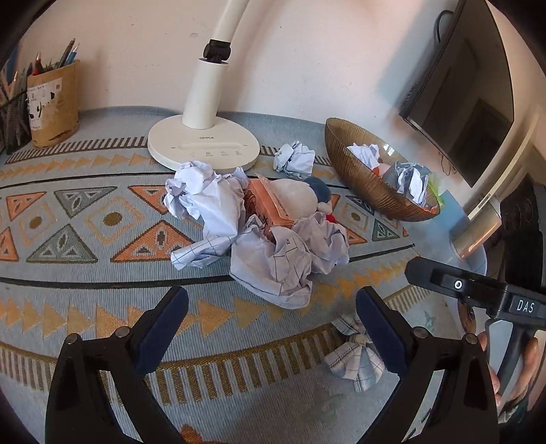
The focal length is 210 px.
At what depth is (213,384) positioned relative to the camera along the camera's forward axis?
0.342 ft

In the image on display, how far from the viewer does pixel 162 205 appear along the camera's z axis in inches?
7.10

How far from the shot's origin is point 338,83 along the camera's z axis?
1.084 feet

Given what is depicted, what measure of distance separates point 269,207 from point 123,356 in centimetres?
14.4

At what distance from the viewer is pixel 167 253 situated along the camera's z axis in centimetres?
15.3

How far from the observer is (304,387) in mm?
120

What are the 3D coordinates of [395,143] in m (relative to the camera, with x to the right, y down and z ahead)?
(0.369, -0.248, 0.505)

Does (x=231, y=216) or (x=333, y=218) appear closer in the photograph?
(x=231, y=216)

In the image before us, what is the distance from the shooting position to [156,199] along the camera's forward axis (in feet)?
0.596

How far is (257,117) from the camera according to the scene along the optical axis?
0.353 metres

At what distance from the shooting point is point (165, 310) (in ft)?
0.263

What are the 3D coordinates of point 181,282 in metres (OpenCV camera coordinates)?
(-0.067, 0.041, 0.144)

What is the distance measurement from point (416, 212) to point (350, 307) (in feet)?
0.566

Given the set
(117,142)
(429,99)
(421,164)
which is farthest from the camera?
(421,164)

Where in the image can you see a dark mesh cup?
(13, 121)

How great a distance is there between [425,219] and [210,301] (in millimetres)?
328

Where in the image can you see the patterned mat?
[85, 273]

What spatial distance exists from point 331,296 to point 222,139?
0.236 m

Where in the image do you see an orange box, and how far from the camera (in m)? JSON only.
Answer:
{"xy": [271, 204], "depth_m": 0.172}

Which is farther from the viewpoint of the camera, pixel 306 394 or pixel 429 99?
pixel 429 99
